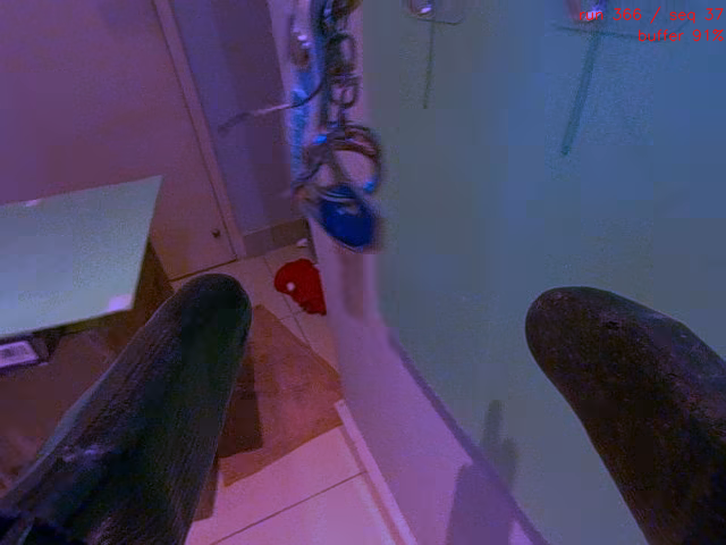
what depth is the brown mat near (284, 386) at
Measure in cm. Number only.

105.7

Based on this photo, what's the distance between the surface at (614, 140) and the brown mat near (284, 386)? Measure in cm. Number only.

98.9

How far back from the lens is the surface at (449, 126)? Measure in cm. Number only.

25.3

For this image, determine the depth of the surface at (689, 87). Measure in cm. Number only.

13.6

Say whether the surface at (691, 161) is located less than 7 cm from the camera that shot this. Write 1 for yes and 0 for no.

0

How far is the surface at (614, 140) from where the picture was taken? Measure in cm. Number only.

16.3

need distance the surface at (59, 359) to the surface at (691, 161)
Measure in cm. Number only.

71.5

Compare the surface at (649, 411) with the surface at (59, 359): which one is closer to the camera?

surface at (649, 411)

